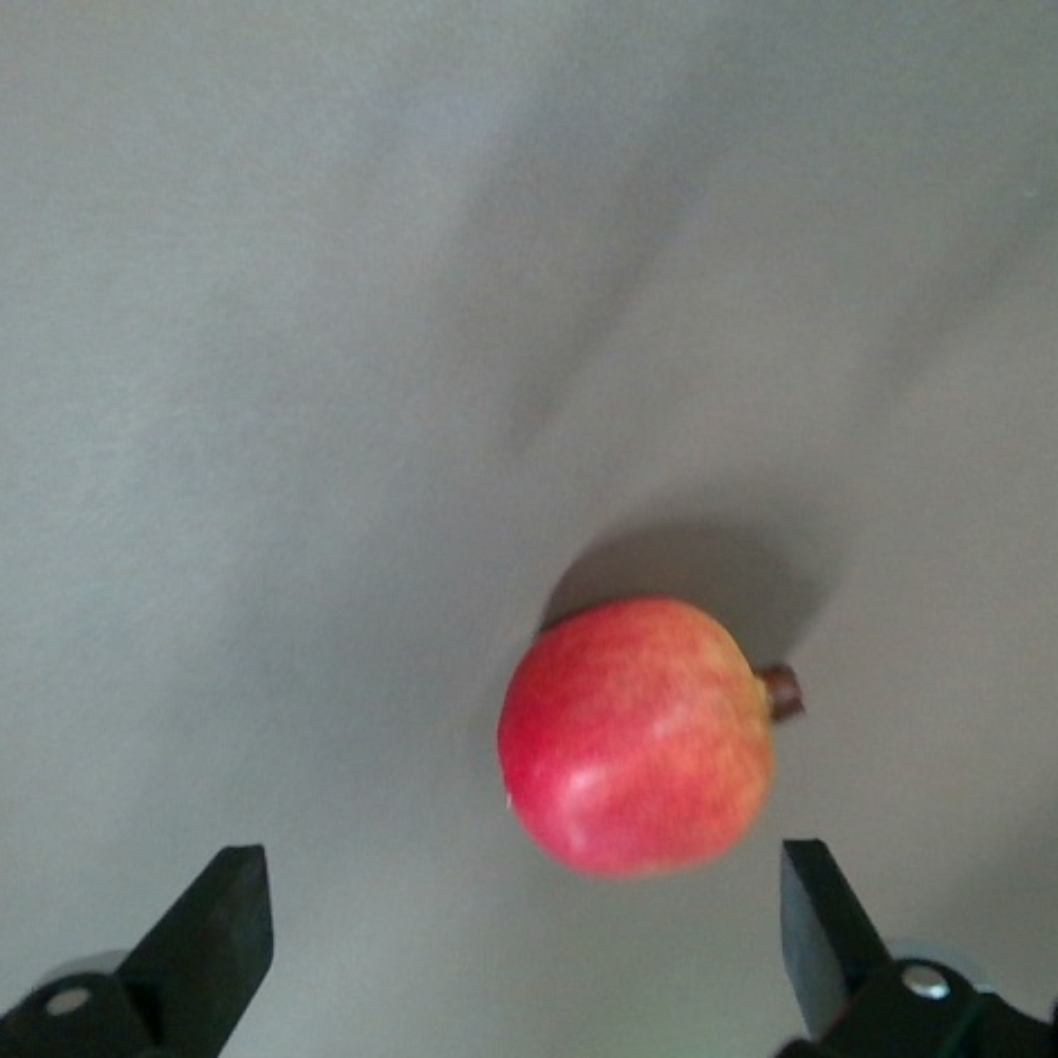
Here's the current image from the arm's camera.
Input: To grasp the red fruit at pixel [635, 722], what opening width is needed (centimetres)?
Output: ~7.4 centimetres
